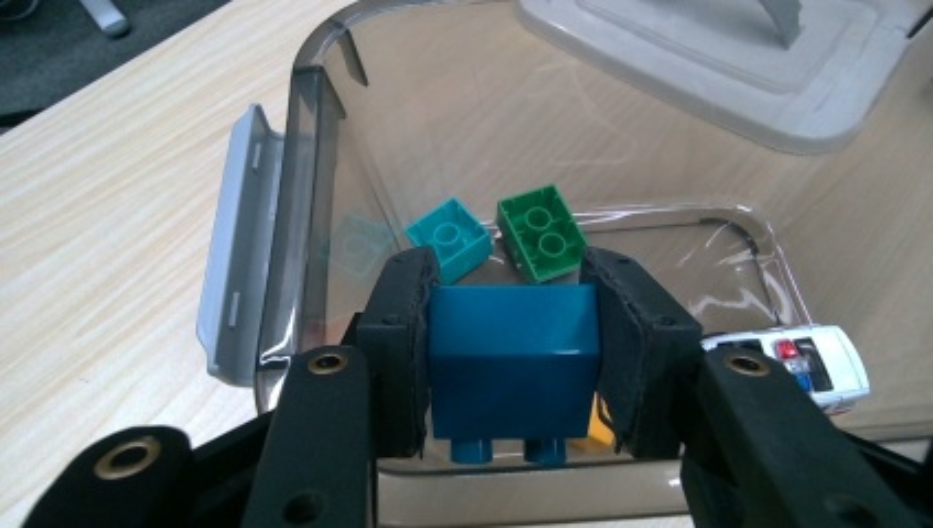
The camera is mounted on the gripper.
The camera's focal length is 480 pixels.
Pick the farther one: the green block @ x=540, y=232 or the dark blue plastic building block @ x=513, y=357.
the green block
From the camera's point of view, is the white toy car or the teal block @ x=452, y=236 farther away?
the teal block
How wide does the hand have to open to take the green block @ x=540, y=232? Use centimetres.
approximately 3.5 cm
